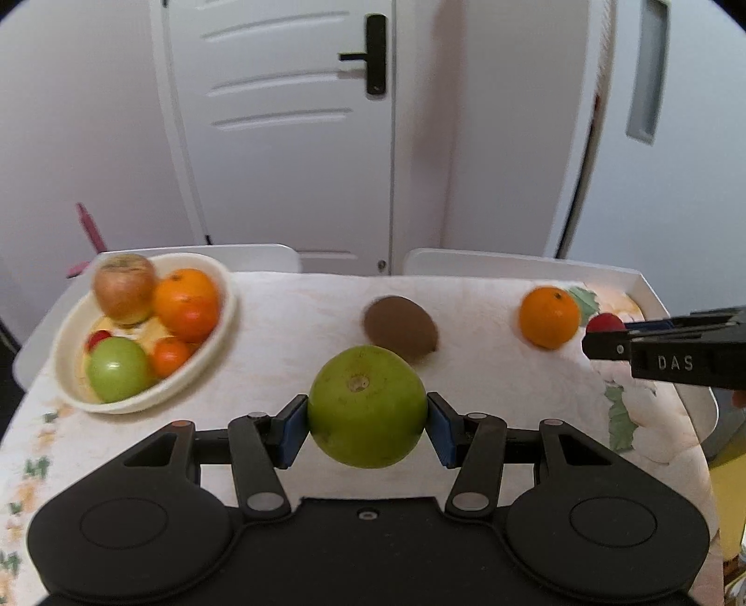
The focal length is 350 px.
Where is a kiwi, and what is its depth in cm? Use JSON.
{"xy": [395, 322], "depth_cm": 26.0}
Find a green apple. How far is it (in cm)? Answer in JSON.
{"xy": [366, 398], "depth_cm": 12.4}
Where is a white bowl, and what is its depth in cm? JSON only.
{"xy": [84, 316], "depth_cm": 27.9}
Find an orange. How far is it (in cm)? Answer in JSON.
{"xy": [550, 314], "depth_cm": 26.0}
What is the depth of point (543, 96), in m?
0.335
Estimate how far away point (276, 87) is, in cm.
91.2
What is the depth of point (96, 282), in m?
0.251
